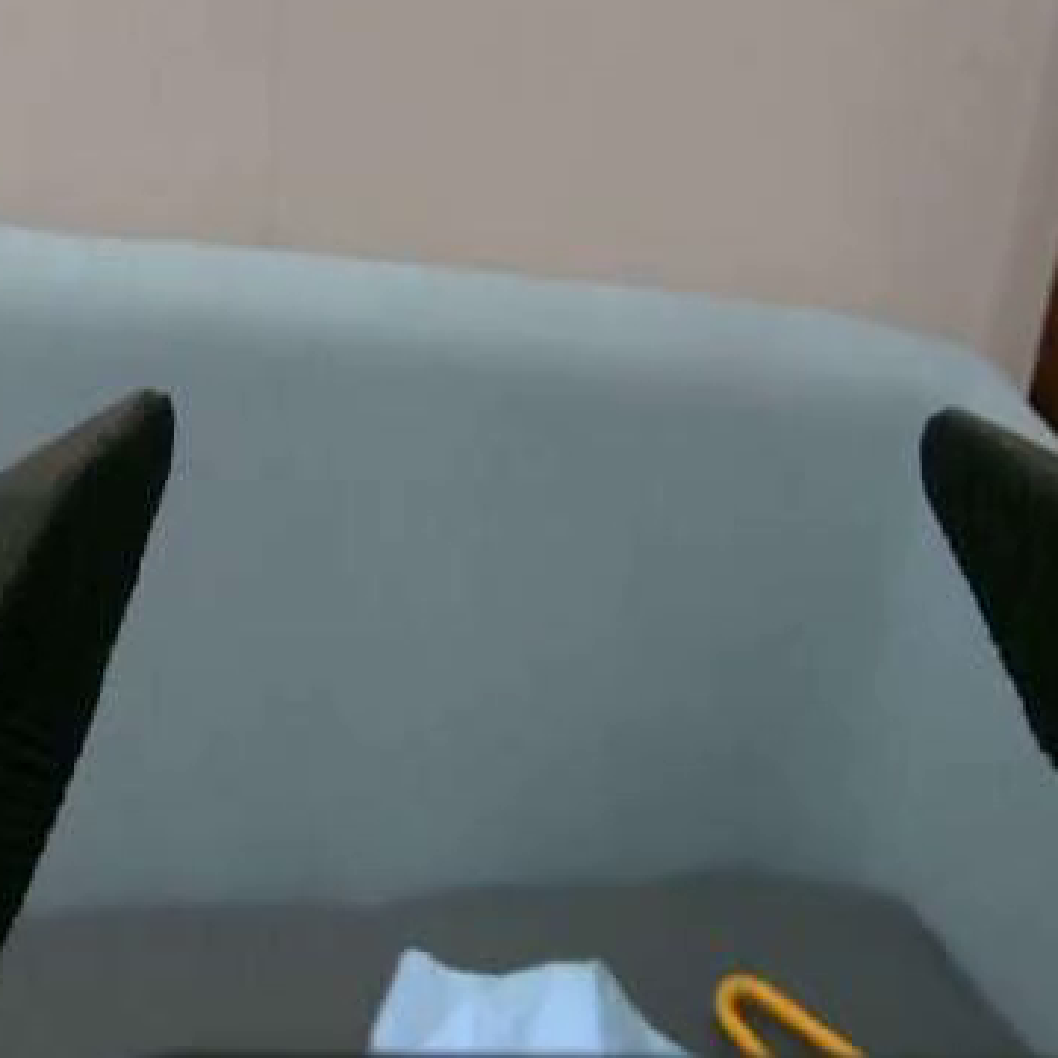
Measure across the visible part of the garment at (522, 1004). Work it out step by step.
True size ≈ 16.4 cm
Edge pixels: (382, 1003), (638, 1006)
Apparent size = √((638 − 382)² + (1006 − 1003)²) = 256 px
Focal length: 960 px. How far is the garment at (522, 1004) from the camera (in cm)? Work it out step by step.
Distance = focal length × true size / apparent size = 960 × 16.4 / 256 = 61.5 cm
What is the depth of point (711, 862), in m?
0.840
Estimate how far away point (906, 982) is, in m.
0.746
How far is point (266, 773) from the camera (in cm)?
73.3
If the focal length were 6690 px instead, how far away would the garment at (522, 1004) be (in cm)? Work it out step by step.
Distance = focal length × true size / apparent size = 6690 × 16.4 / 256 = 428.6 cm
